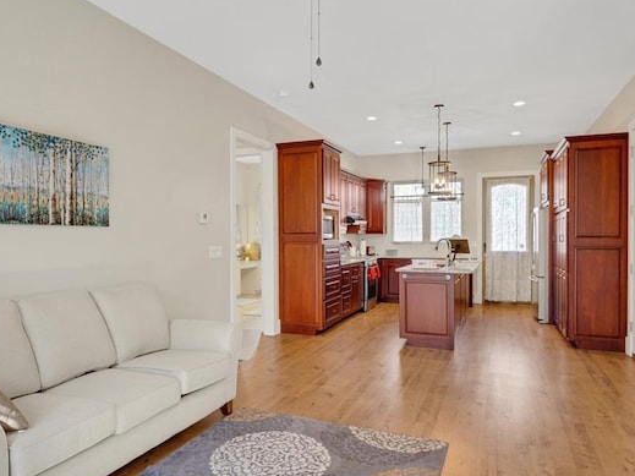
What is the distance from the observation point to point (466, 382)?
13.2ft

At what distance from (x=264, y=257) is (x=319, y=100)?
212 centimetres

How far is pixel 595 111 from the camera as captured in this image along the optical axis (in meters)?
6.13

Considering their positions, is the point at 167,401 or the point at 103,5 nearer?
the point at 167,401

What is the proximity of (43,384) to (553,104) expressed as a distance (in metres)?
6.12

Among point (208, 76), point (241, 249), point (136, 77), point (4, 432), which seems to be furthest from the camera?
point (241, 249)

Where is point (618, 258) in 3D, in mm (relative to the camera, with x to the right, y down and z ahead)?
(3298, 228, 5063)

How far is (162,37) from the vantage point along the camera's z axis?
3747mm

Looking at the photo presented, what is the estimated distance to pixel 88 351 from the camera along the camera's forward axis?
2.65m

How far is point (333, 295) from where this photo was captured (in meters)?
6.32

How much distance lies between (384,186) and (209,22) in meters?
6.05

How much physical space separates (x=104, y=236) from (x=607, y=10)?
4085 millimetres

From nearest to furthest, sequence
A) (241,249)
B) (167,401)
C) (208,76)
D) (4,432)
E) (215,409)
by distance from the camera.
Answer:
(4,432), (167,401), (215,409), (208,76), (241,249)

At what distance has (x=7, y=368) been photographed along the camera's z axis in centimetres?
219

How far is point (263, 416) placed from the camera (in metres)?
3.20

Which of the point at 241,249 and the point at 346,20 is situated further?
the point at 241,249

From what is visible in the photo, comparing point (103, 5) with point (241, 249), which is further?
point (241, 249)

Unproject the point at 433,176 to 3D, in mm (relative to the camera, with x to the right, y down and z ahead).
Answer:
(2258, -1194, 8863)

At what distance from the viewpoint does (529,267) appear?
8.45 m

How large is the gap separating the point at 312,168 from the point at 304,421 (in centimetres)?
350

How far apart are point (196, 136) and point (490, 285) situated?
655 centimetres

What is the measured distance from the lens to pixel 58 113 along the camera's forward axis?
2954 mm

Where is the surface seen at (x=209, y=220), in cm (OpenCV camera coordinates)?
(-109, -17, 450)
